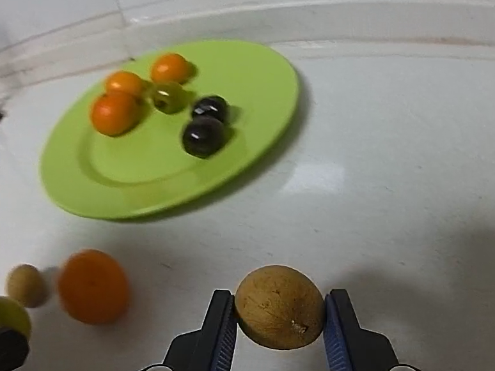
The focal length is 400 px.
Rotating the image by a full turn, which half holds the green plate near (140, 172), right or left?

left

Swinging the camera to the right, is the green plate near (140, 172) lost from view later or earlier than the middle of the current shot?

earlier

